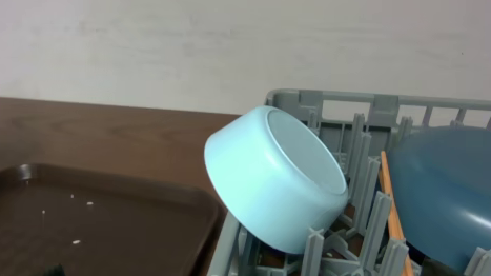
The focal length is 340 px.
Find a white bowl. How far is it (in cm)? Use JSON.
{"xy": [273, 170], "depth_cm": 21.8}
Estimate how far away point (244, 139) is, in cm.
23.5
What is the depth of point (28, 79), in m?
0.680
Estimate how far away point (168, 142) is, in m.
0.537
